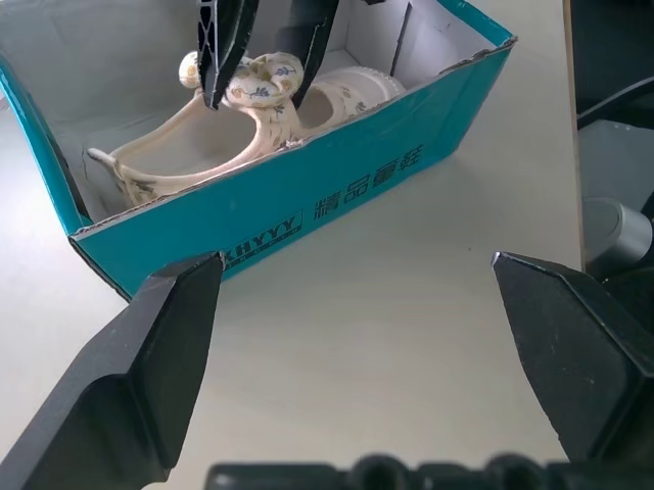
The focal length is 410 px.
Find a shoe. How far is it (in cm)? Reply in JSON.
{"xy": [255, 111], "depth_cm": 19.0}
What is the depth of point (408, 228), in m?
0.251
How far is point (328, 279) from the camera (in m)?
0.234
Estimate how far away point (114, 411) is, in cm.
6.0
